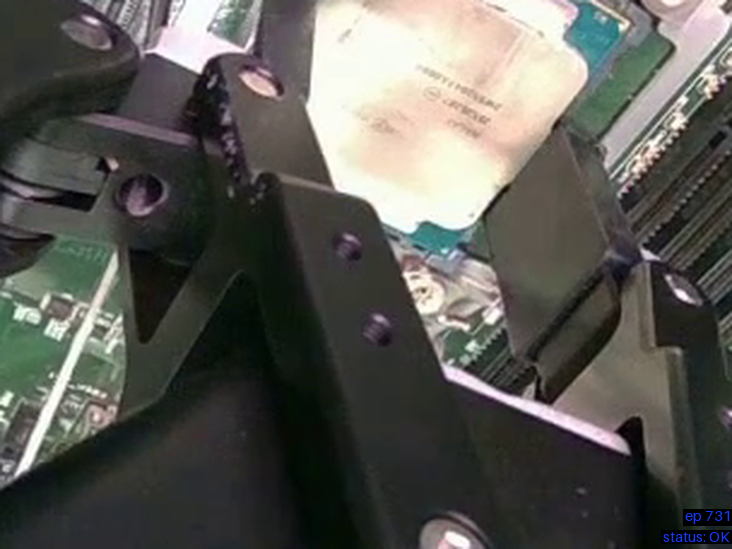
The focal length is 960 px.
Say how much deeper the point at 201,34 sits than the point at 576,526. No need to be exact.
6 cm

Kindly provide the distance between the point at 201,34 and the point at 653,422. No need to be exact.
9 cm

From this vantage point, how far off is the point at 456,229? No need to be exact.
17 cm

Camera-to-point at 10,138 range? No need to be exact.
9 cm

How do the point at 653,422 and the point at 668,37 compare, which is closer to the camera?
The point at 653,422

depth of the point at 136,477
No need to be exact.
7 cm

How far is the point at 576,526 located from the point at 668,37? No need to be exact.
9 cm

